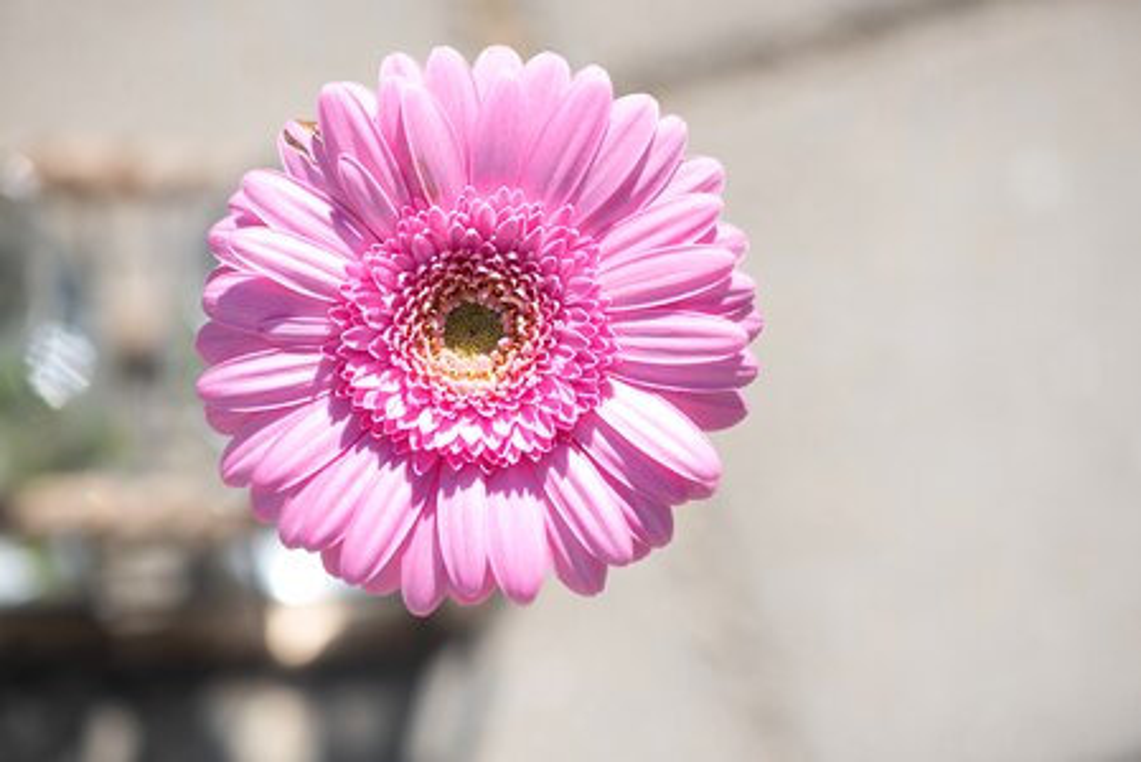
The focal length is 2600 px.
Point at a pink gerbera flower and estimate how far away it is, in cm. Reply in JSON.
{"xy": [479, 328], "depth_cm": 48.0}
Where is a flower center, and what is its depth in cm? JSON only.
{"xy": [476, 331], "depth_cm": 48.0}
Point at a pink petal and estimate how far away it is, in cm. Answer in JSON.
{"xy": [692, 374], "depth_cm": 44.9}
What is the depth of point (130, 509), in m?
0.70
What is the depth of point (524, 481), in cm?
45.9
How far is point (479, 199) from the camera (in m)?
0.45
